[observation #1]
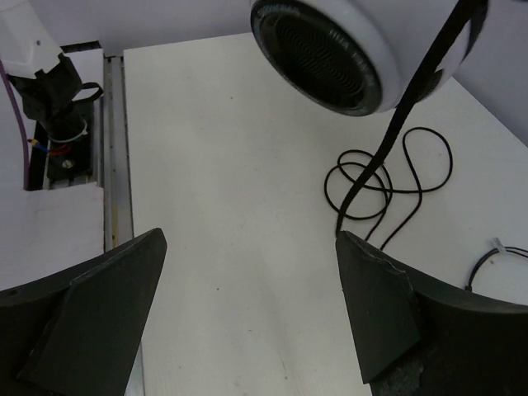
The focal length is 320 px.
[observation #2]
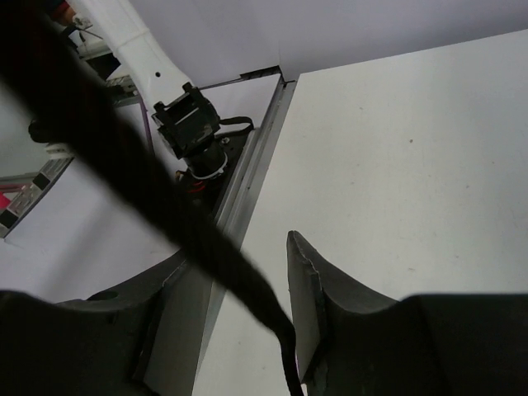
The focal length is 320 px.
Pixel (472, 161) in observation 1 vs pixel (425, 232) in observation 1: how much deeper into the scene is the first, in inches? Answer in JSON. {"answer_in": 3.4}
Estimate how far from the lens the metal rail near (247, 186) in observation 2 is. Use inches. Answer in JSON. {"answer_in": 20.1}
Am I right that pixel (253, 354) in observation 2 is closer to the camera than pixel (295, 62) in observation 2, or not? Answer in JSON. {"answer": true}
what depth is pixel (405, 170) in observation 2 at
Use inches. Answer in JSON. {"answer_in": 16.3}
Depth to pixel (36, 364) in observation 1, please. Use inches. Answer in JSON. {"answer_in": 2.6}
